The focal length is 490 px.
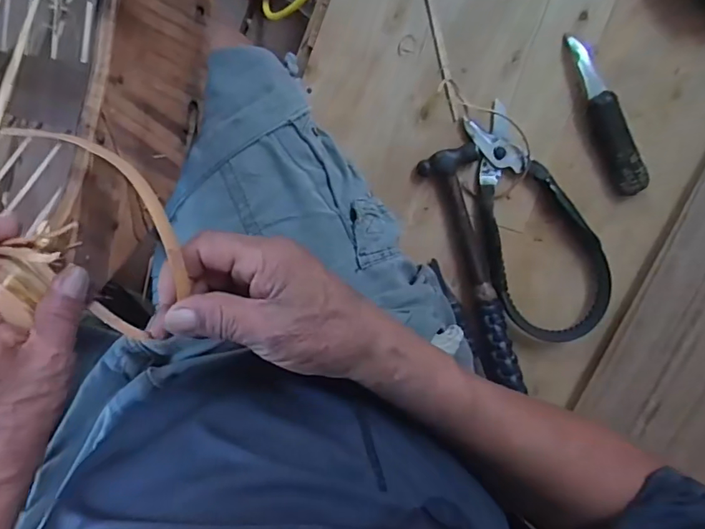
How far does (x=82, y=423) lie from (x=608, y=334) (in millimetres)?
445

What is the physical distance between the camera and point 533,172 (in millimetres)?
434

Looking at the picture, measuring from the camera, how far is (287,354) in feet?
0.81

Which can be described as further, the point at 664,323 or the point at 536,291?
the point at 536,291

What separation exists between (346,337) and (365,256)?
0.13 m

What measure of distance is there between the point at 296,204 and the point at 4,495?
0.24m

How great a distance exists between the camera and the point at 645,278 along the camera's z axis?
438 millimetres

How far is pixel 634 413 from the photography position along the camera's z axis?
0.41 metres

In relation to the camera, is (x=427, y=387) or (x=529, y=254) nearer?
(x=427, y=387)

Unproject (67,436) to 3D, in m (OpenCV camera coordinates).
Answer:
(-0.202, 0.122, 0.349)

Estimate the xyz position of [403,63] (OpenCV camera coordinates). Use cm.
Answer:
(4.6, -18.1, 44.3)

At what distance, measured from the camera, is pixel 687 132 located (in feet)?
1.42

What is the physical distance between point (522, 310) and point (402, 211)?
15.1 centimetres

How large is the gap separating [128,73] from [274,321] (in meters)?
0.18

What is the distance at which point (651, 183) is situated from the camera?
438mm

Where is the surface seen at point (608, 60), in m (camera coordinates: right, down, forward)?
(0.223, -0.177, 0.427)

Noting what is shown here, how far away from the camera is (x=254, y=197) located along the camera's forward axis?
351mm

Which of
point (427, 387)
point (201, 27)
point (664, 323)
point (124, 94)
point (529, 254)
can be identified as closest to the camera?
point (427, 387)

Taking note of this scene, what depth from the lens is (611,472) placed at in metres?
0.28

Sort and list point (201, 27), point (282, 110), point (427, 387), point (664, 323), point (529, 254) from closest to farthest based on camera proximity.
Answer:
point (427, 387) < point (201, 27) < point (282, 110) < point (664, 323) < point (529, 254)

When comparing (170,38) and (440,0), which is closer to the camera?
(170,38)

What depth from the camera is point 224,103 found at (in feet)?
1.15

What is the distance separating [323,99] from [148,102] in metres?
0.17
